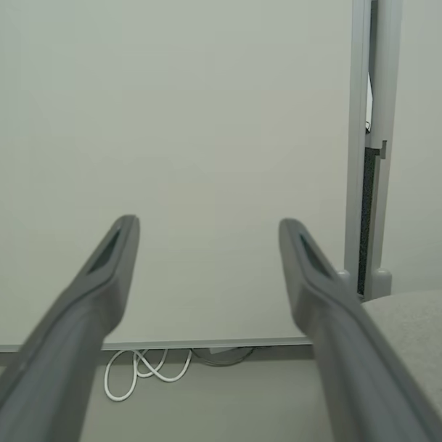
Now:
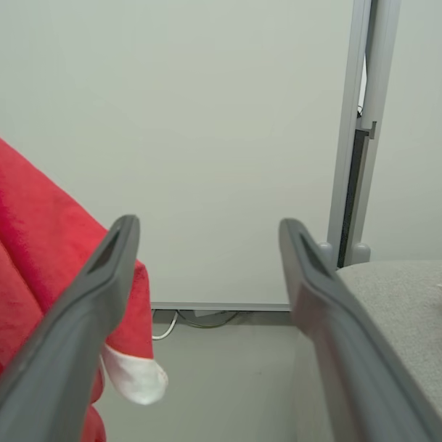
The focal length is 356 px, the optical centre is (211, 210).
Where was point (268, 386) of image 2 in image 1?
[292, 429]
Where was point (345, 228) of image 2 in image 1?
[363, 254]
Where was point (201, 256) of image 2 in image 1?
[212, 291]
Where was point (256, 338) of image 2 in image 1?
[276, 375]
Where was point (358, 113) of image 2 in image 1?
[367, 129]
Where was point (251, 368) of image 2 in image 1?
[272, 409]
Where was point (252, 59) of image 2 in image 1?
[251, 86]
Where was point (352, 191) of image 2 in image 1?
[366, 214]
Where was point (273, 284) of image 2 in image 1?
[290, 317]
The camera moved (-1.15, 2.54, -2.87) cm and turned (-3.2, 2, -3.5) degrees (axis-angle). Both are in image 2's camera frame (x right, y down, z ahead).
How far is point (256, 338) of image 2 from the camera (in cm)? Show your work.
Same point in image 1: (276, 375)
Lens distortion: small
Without the rotation = (276, 375) rotated by (3.2, -2, 3.5) degrees = (253, 354)
Shift in y = 354 − 338 = 16 px
Pixels from centre = 354 − 210 = 144 px
Depth = (focal length × move down − pixels from centre × move ahead) ÷ shift = (356 × 2.54 − 144 × (-2.87)) ÷ 16 = (904.24 − (-413.28)) ÷ 16 = 1317.52 ÷ 16 = 82.3 cm
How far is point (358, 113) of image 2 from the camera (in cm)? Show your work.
Same point in image 1: (367, 129)
Lens distortion: small
Without the rotation = (367, 129) rotated by (3.2, -2, 3.5) degrees = (360, 119)
Shift in y = 119 − 113 = 6 px, too small to triangulate
Depth ≈ 67.6 cm
